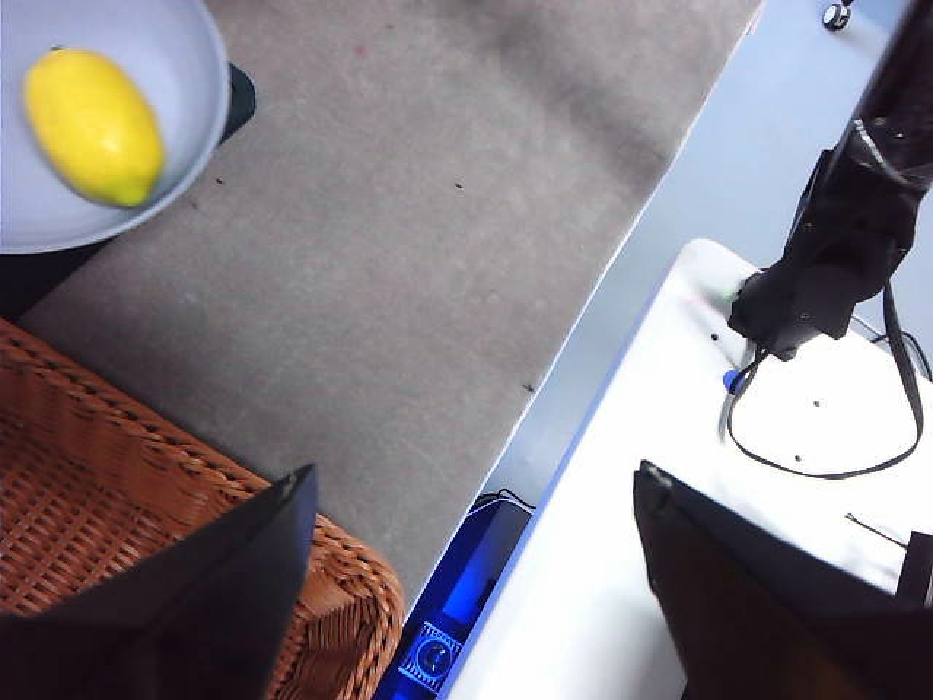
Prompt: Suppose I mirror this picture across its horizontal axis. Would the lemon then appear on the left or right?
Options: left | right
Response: left

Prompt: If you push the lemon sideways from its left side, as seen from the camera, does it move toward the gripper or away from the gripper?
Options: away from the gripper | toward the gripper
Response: toward the gripper

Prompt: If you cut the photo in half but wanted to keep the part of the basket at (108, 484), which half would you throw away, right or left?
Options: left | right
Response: right

